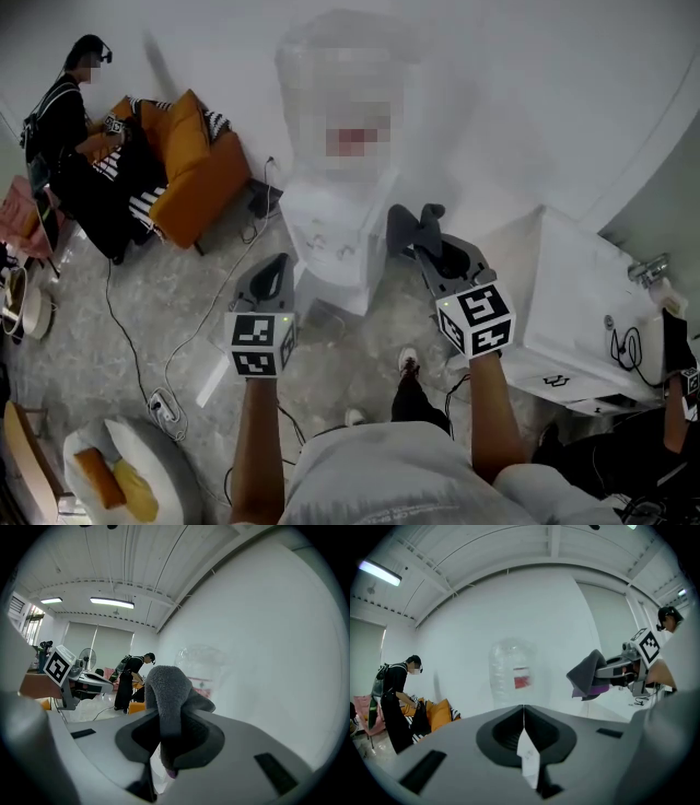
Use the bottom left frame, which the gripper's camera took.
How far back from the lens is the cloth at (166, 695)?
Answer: Depth: 0.08 m.
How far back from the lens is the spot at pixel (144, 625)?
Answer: Depth: 2.99 m.
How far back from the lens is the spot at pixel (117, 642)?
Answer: Depth: 2.74 m.
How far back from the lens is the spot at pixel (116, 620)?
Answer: Depth: 2.56 m.
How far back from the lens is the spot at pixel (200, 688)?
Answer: Depth: 0.39 m.
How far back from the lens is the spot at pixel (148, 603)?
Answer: Depth: 1.81 m.
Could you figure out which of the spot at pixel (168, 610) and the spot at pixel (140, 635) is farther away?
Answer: The spot at pixel (140, 635), by depth.
